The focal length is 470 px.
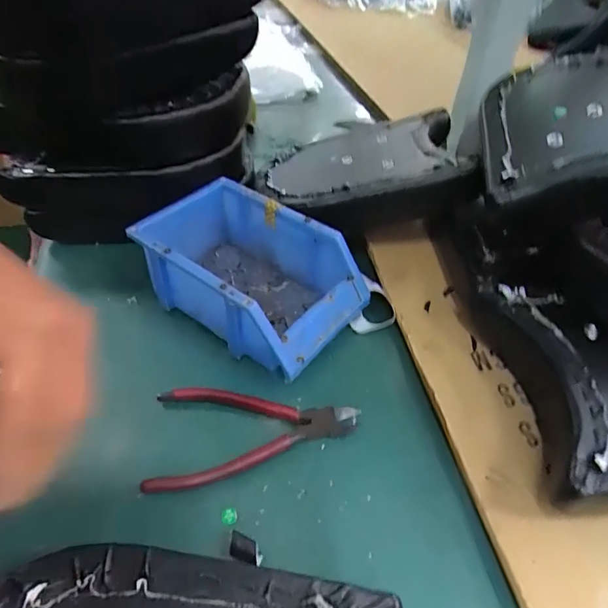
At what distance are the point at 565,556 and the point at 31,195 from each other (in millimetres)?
509

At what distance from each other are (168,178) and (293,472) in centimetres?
27.8

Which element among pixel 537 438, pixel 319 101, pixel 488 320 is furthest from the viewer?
pixel 319 101

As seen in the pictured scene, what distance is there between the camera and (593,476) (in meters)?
0.268

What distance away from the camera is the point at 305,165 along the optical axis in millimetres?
540

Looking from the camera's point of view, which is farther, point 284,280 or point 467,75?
point 467,75

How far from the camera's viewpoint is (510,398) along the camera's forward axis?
1.190ft

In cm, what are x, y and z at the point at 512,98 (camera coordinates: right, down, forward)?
(18.9, -18.6, 42.8)

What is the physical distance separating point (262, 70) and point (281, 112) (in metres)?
0.089

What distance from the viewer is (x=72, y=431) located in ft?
0.676

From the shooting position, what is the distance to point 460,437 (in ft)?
1.126

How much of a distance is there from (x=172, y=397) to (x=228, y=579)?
154mm

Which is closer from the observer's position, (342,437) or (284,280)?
(342,437)

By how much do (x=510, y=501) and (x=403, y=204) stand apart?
257 millimetres

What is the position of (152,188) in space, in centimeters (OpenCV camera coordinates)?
(-14.0, -10.6, 43.5)

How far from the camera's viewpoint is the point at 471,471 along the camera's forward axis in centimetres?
32.4

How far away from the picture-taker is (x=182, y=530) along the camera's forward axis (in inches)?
11.96

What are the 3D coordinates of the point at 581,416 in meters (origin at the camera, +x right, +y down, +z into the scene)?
(0.177, 0.072, 0.302)

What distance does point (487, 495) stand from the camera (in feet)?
1.018

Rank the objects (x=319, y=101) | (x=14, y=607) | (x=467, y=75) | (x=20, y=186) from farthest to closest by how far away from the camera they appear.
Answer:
1. (x=319, y=101)
2. (x=467, y=75)
3. (x=20, y=186)
4. (x=14, y=607)

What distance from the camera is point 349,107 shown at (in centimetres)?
76.0

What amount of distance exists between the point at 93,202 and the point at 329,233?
0.724ft

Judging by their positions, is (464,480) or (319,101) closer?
(464,480)
